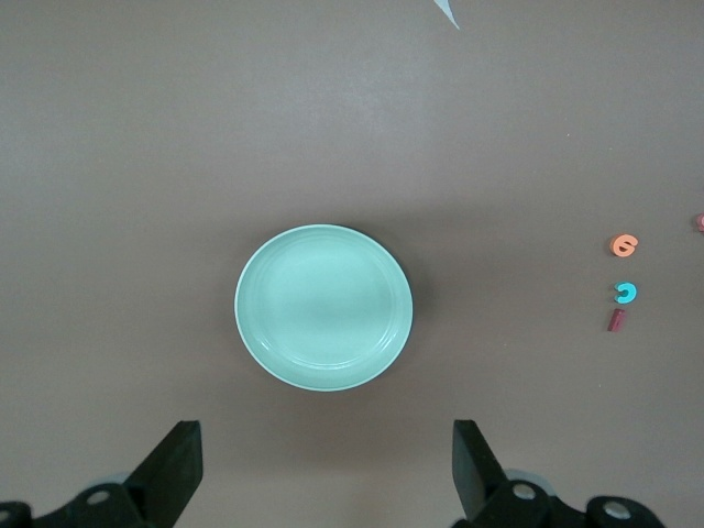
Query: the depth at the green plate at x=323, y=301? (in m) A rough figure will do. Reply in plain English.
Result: It's about 0.49 meters away.
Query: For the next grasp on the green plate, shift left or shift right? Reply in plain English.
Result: Left, no doubt.
